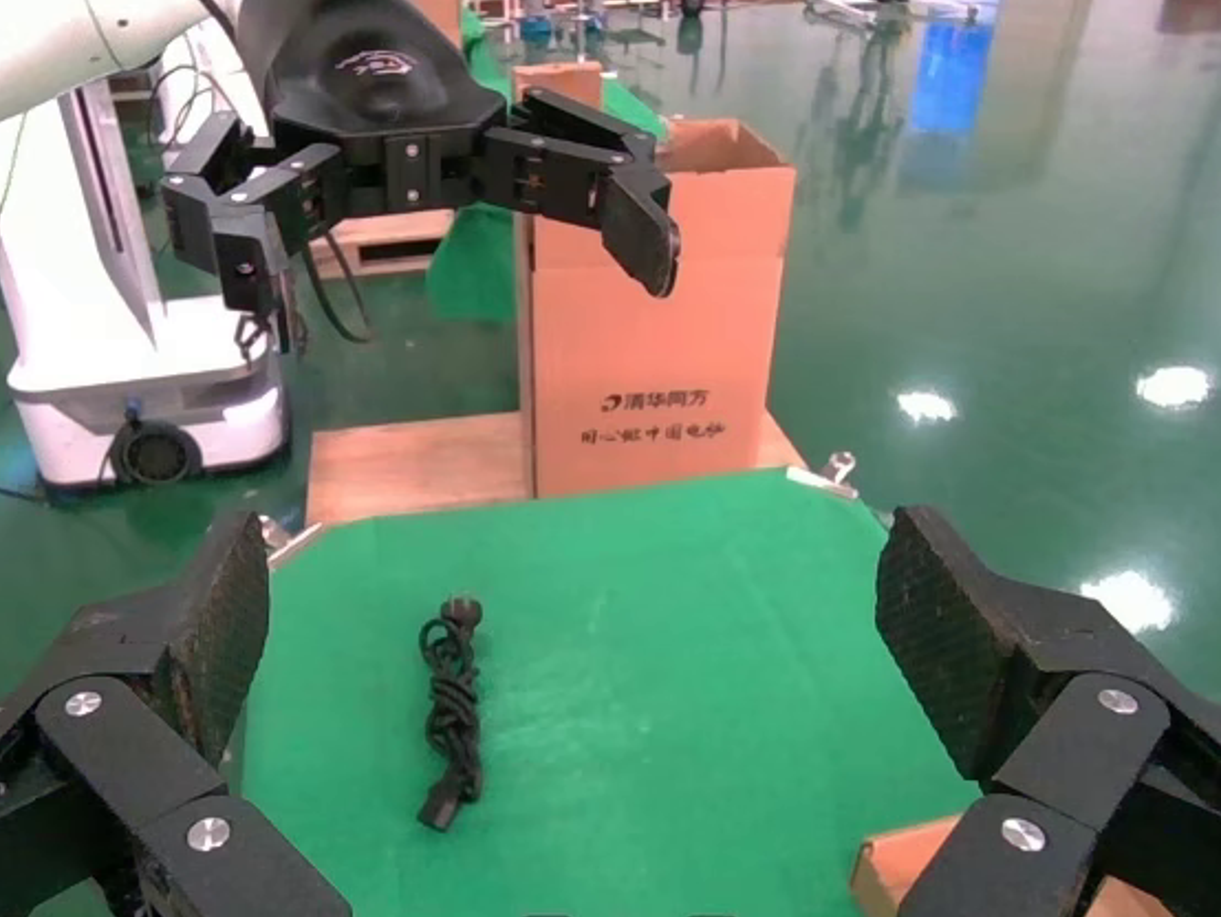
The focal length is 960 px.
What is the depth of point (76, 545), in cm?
211.3
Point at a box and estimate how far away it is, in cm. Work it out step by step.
Location: (644, 369)
Endpoints: (524, 309), (777, 305)
Span in pixels = √((777 − 524)² + (309 − 305)²) = 253 px
Physical span ≈ 43.0 cm
Depth = focal length × physical span / span in pixels = 960 × 43.0 / 253 = 163.2 cm
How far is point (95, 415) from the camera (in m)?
2.185
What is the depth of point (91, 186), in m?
2.016
